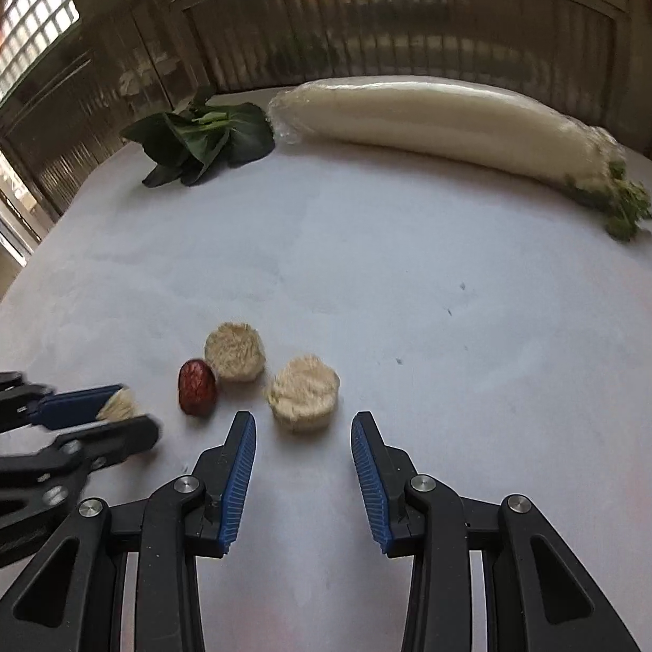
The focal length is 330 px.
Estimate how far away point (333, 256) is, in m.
0.189
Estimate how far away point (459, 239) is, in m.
0.175
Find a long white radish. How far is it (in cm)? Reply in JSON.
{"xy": [455, 119], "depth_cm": 17.9}
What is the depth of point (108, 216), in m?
0.303
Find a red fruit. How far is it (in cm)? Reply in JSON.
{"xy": [196, 380], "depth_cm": 14.9}
